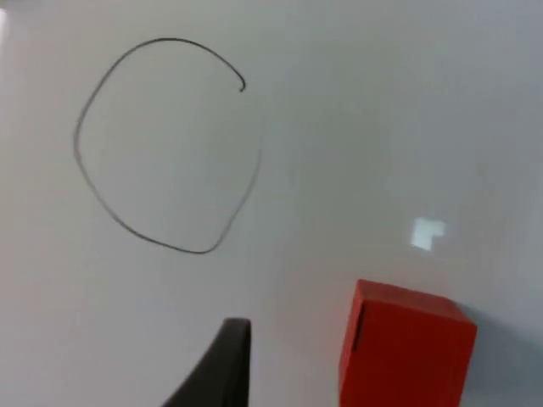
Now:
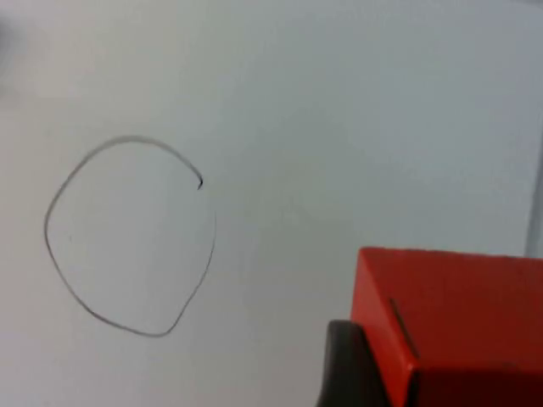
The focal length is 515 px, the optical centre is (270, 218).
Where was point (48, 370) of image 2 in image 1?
[91, 285]
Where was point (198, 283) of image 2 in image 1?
[242, 200]
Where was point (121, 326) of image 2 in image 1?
[162, 243]
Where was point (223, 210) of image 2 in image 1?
[268, 117]
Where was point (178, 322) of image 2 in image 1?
[221, 241]
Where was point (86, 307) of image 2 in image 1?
[125, 222]
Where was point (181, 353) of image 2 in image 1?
[224, 273]
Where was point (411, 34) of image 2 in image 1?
out of view
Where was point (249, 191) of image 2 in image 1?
[298, 94]
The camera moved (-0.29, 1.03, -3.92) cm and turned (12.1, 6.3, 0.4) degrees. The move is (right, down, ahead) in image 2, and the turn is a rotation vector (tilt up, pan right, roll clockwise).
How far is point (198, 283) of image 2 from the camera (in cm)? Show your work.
Same point in image 1: (242, 200)
Lens distortion: small
Without the rotation = (242, 200) rotated by (-12.1, -6.3, -0.4) degrees = (184, 311)
Shift in y = 311 − 283 = 28 px
Pixels from centre = 311 − 218 = 93 px
Depth = (focal length × move down − pixels from centre × move ahead) / shift = (515 × 1.03 − 93 × (-3.92)) / 28 = (530.45 − (-364.56)) / 28 = 895.01 / 28 = 32.0 cm
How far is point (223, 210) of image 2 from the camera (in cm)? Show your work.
Same point in image 1: (268, 117)
Lens distortion: small
Without the rotation = (268, 117) rotated by (-12.1, -6.3, -0.4) degrees = (211, 227)
Shift in y = 227 − 210 = 17 px
Pixels from centre = 227 − 218 = 9 px
Depth = (focal length × move down − pixels from centre × move ahead) / shift = (515 × 1.03 − 9 × (-3.92)) / 17 = (530.45 − (-35.28)) / 17 = 565.73 / 17 = 33.3 cm
